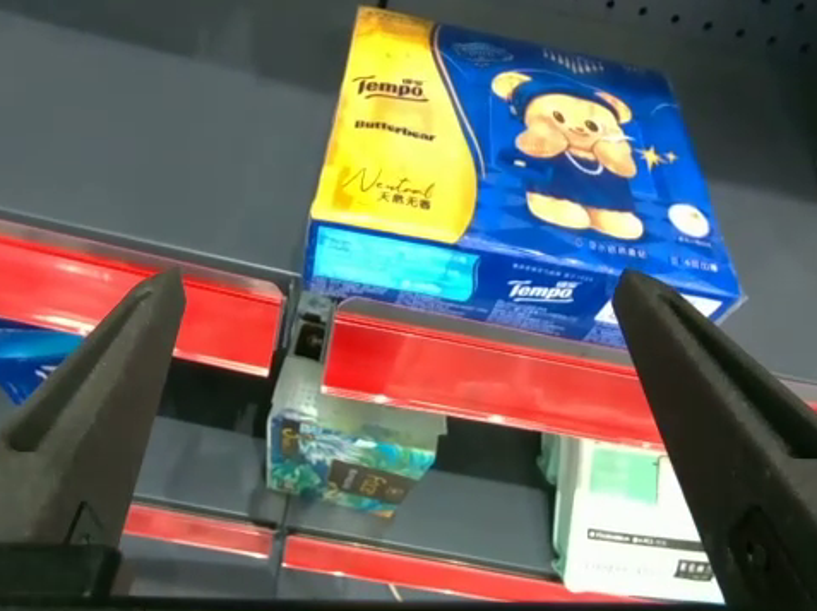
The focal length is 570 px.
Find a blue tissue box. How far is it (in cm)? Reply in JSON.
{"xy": [509, 172], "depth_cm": 21.5}
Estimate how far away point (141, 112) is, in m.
0.275
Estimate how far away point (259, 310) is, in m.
0.228
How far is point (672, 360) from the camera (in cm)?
10.3
